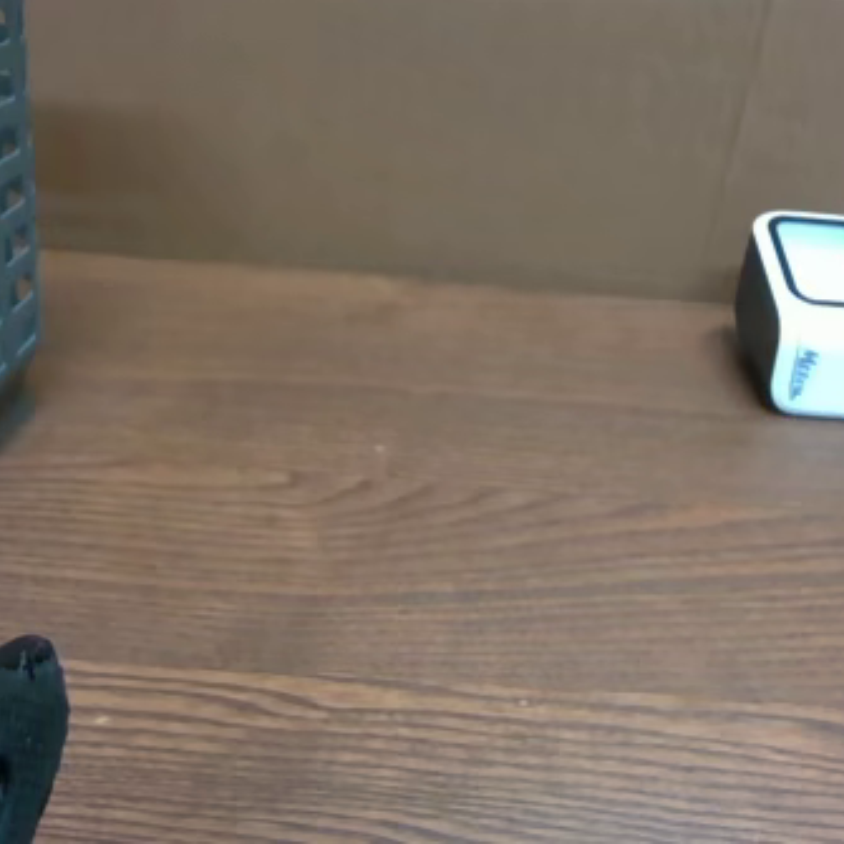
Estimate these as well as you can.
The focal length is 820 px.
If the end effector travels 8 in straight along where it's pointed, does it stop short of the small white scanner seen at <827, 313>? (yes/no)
Yes.
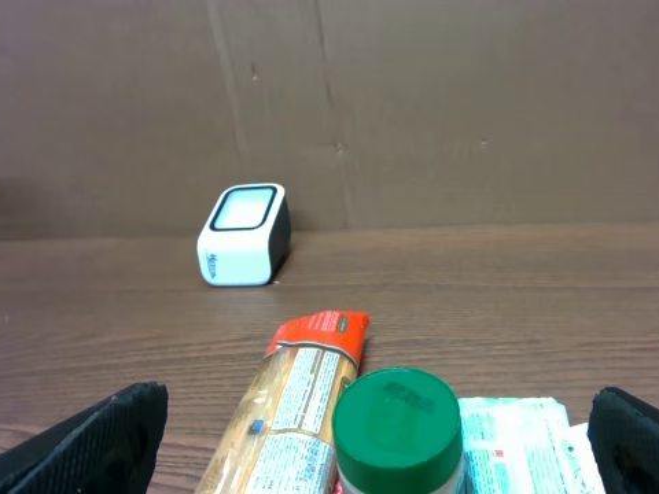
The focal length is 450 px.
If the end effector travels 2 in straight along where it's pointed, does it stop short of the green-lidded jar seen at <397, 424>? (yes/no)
Yes.
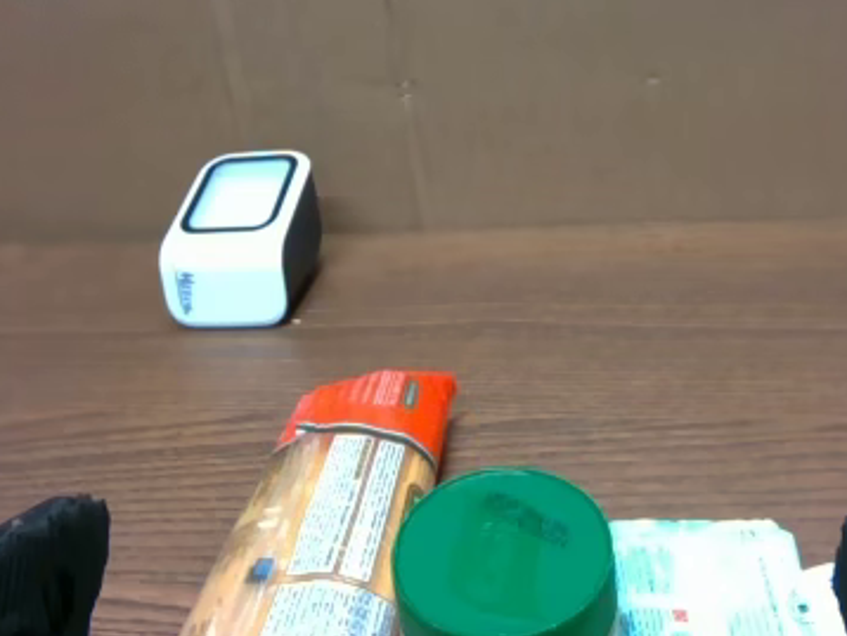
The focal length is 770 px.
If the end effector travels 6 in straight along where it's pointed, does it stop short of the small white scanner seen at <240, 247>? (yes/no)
Yes.
